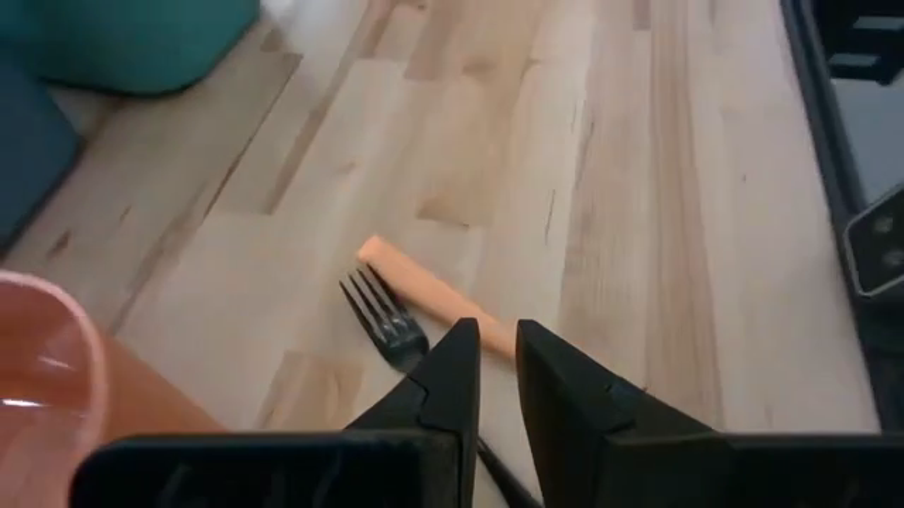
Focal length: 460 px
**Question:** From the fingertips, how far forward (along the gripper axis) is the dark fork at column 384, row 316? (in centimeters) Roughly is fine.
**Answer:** approx. 12 centimeters

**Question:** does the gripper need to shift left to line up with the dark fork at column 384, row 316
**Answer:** yes

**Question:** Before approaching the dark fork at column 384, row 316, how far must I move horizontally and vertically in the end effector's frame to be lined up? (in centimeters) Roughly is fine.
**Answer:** left by 5 centimeters, down by 5 centimeters

